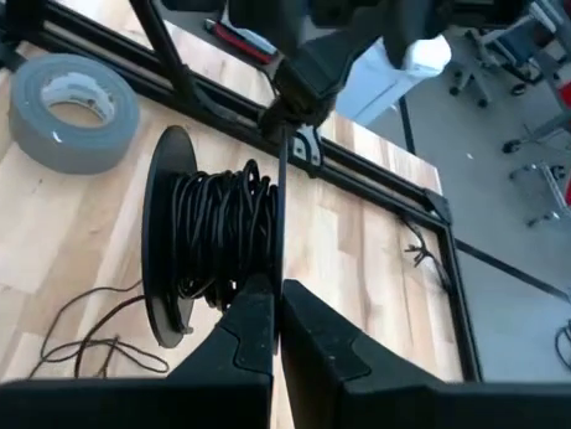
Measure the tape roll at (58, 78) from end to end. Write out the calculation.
True span ≈ 12.9 cm
Endpoints: (10, 109), (137, 119)
Apparent span = √((137 - 10)² + (119 - 109)²) = 127 px
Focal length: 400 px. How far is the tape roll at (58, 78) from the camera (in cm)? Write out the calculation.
Distance from the camera = focal length × true span / apparent span = 400 × 12.9 / 127 = 40.6 cm
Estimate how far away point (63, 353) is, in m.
0.361
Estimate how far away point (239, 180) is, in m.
0.128
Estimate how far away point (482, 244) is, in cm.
229.4
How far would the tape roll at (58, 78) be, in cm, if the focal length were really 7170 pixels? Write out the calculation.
Distance from the camera = focal length × true span / apparent span = 7170 × 12.9 / 127 = 728.3 cm
